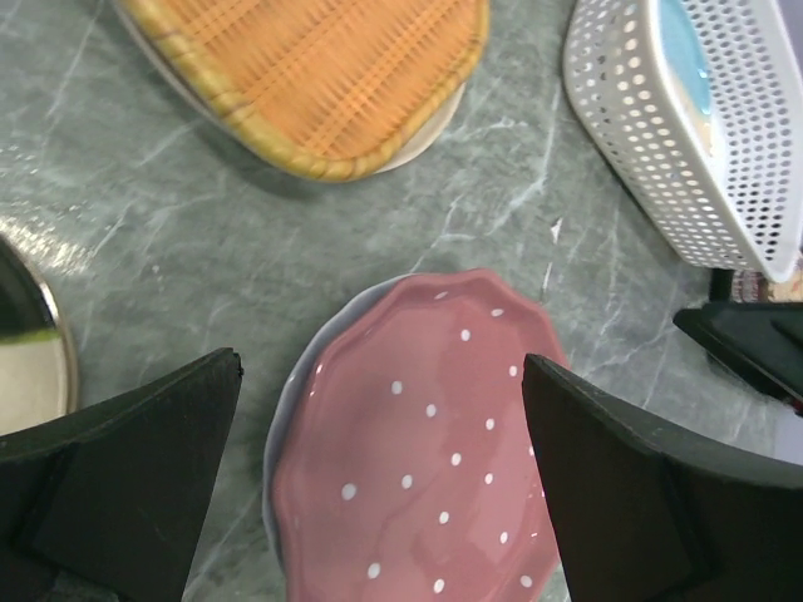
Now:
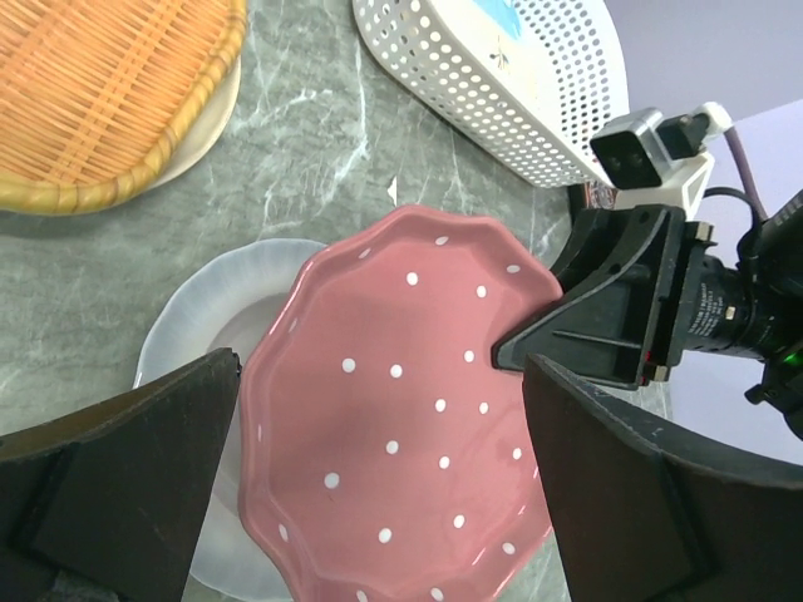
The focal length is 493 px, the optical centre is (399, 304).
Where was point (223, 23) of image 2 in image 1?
[465, 44]
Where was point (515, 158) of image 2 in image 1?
[675, 228]
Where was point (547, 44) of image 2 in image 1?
[731, 124]
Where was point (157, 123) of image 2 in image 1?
[394, 119]
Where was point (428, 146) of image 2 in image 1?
[596, 196]
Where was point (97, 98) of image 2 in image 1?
[353, 87]
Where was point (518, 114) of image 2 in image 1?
[701, 187]
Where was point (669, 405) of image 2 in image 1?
hidden
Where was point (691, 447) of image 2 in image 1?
on the gripper
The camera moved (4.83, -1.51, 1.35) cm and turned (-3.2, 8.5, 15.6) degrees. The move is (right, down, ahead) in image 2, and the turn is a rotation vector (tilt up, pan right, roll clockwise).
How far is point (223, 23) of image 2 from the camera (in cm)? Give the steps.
Same point in image 1: (465, 44)
Lens distortion: small
Without the rotation = (465, 44) rotated by (3.2, -8.5, -15.6) degrees = (315, 9)
Parallax in x = 315 - 223 = 92 px
Pixels from centre = 315 - 399 = -84 px
Depth = (focal length × move right - pixels from centre × move ahead) / parallax = (493 × 4.83 - (-84) × 1.35) / 92 = (2381.19 - (-113.4)) / 92 = 2494.59 / 92 = 27.1 cm
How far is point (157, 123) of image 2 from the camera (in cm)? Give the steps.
Same point in image 1: (394, 119)
Lens distortion: small
Without the rotation = (394, 119) rotated by (3.2, -8.5, -15.6) degrees = (264, 102)
Parallax in x = 264 - 157 = 107 px
Pixels from centre = 264 - 399 = -135 px
Depth = (focal length × move right - pixels from centre × move ahead) / parallax = (493 × 4.83 - (-135) × 1.35) / 107 = (2381.19 - (-182.25)) / 107 = 2563.44 / 107 = 24.0 cm
